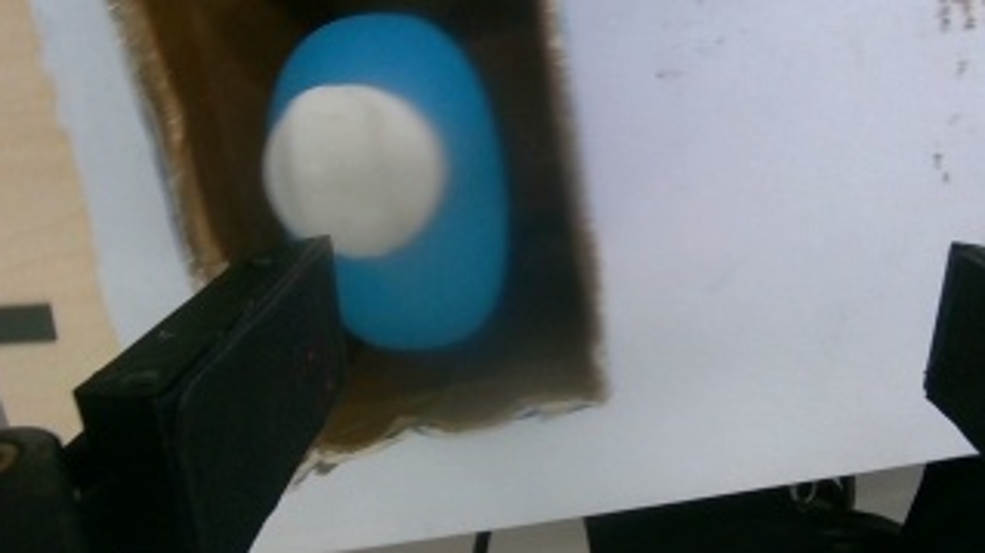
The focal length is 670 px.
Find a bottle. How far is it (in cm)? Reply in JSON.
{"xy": [443, 236], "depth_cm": 14.6}
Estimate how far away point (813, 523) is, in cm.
54.3
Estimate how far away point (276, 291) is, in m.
0.08
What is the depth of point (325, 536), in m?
0.35
